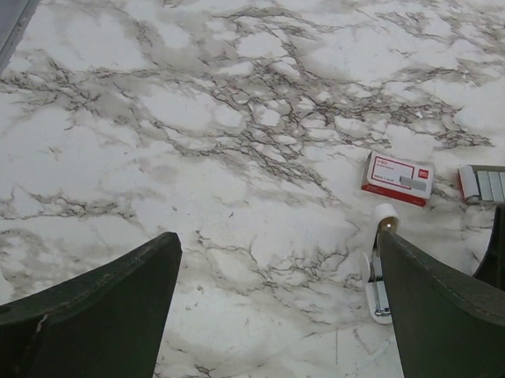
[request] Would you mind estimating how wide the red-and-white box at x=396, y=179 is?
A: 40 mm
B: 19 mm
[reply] A
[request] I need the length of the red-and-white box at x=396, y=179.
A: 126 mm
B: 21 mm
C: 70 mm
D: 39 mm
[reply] C
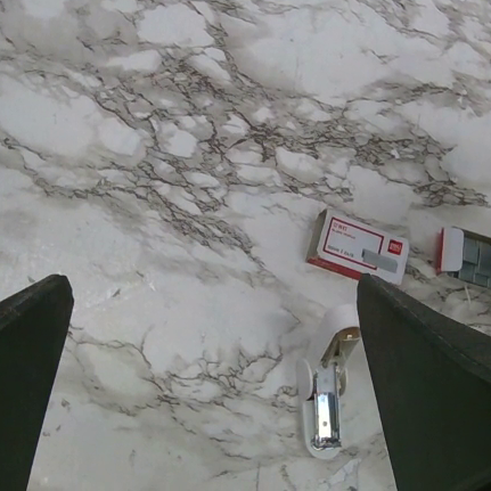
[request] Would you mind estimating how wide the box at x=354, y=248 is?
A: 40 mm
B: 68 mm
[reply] A
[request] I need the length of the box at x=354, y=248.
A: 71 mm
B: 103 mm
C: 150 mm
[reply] A
